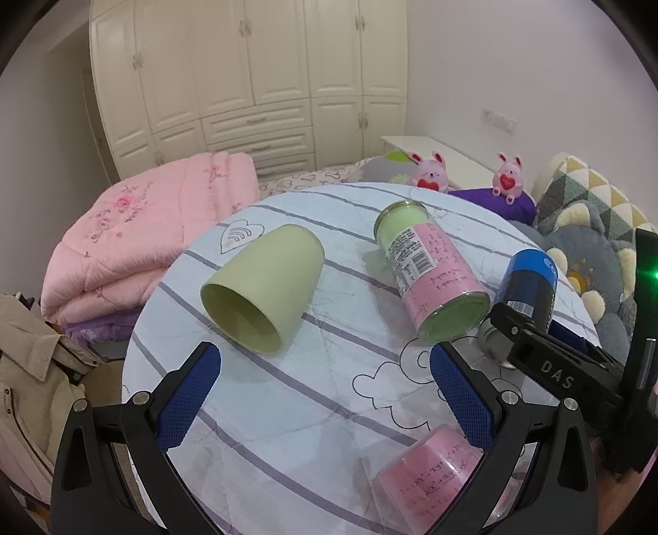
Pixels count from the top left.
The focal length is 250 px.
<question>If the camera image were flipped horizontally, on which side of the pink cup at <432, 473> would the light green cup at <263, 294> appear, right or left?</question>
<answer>right</answer>
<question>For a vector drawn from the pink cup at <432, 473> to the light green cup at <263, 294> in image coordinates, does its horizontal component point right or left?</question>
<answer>left</answer>
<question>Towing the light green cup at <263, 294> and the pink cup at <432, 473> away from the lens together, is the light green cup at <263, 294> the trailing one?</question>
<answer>no</answer>
